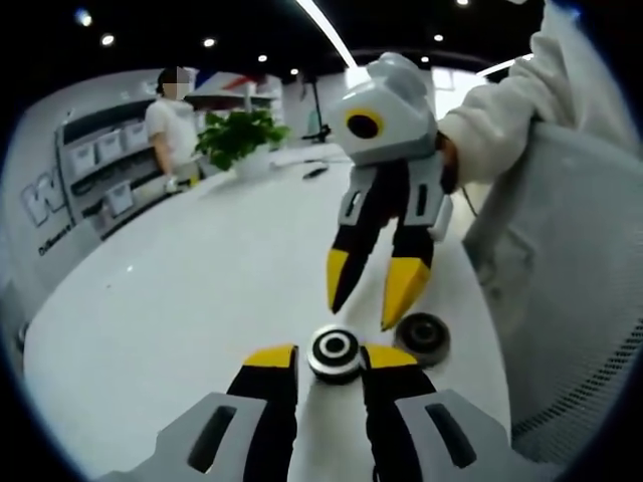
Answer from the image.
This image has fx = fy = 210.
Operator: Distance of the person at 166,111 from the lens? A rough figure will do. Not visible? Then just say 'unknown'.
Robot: 0.83 m
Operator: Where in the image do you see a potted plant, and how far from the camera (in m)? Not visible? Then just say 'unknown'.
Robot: 242,136, 0.63 m
